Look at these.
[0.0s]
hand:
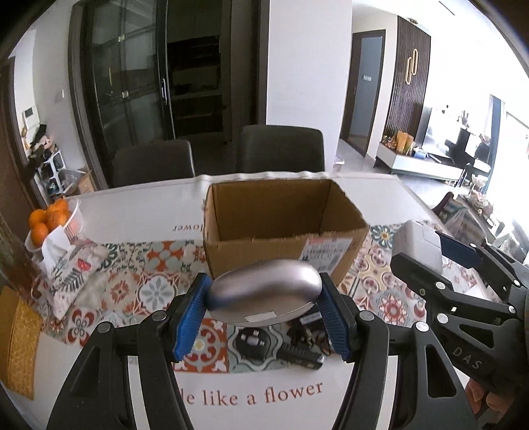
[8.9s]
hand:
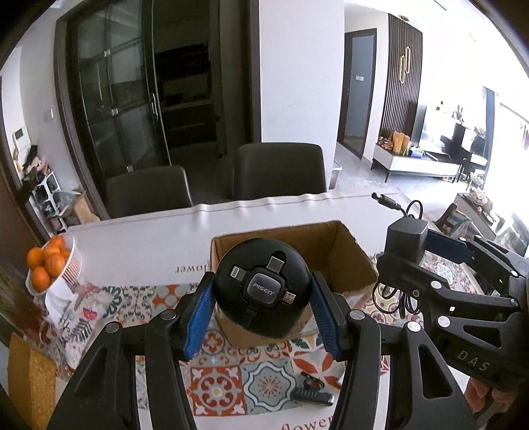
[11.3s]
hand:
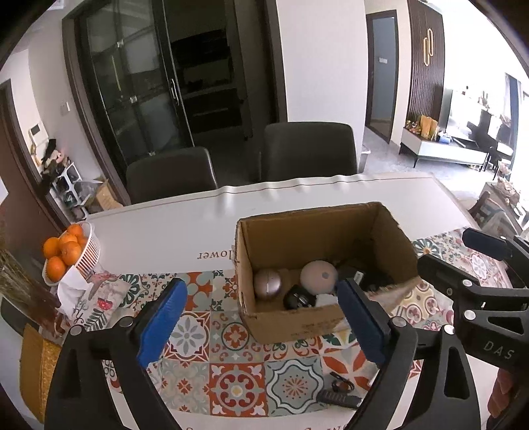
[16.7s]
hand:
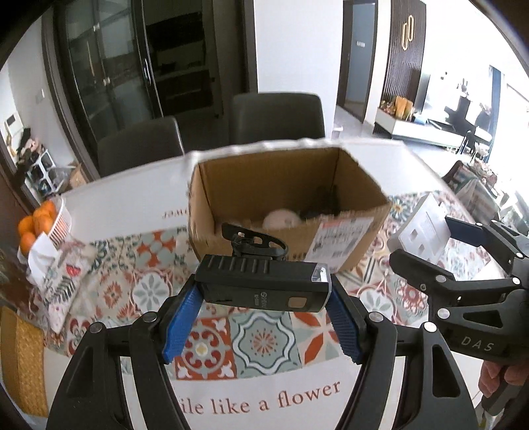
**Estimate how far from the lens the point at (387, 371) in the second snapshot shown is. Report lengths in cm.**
around 25.8cm

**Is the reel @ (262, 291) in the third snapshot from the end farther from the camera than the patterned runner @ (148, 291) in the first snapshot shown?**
nope

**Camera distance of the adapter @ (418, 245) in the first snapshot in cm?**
around 12.0cm

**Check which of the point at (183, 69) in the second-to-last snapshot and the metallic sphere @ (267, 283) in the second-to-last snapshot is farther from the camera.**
the point at (183, 69) in the second-to-last snapshot

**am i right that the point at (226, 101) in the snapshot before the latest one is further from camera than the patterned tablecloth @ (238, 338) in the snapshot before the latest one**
yep

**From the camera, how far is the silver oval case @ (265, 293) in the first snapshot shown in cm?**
around 8.8cm

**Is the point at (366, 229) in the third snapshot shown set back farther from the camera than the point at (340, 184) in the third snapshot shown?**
nope

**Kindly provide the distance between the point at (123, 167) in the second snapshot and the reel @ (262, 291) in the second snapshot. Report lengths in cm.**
around 183.6cm

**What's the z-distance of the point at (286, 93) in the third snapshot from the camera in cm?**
around 110.9cm

